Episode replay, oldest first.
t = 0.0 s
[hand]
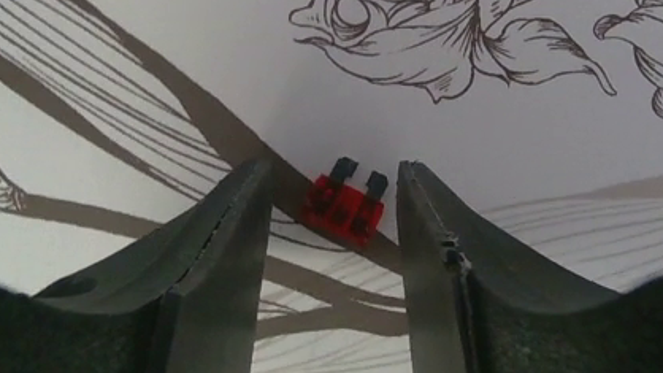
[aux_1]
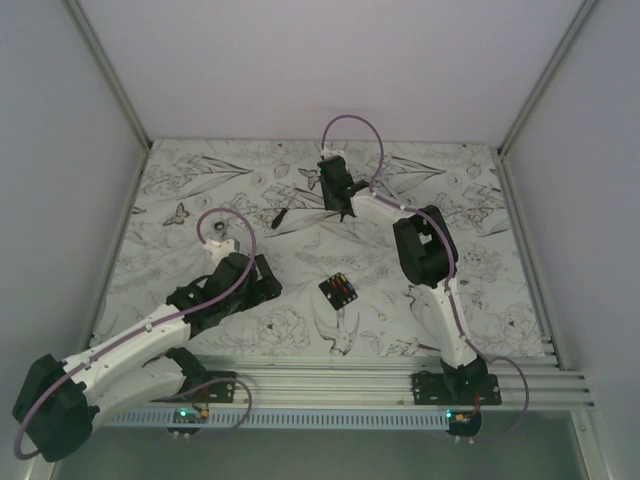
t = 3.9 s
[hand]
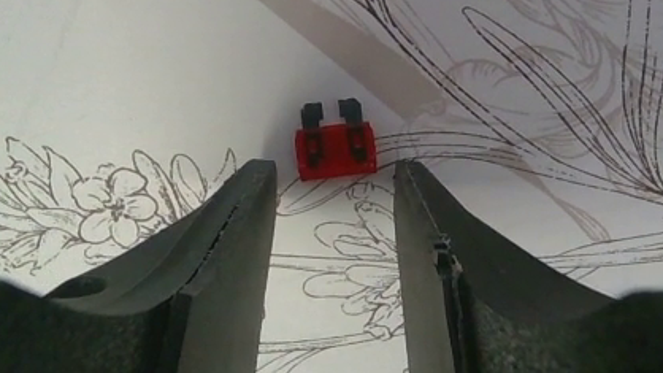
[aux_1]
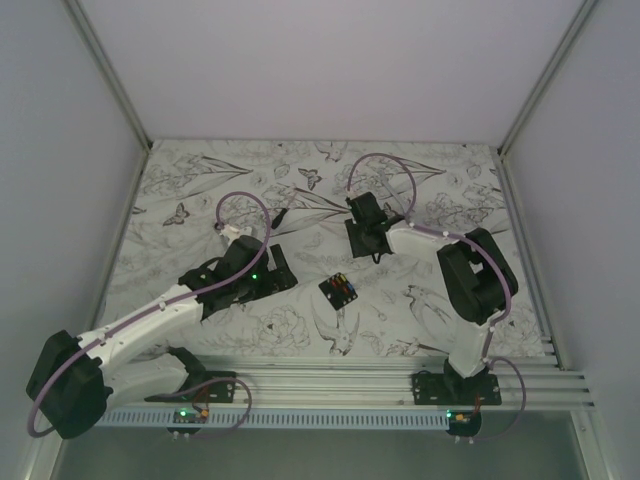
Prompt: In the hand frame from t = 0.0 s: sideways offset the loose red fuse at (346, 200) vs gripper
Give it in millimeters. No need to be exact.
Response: right 7 millimeters

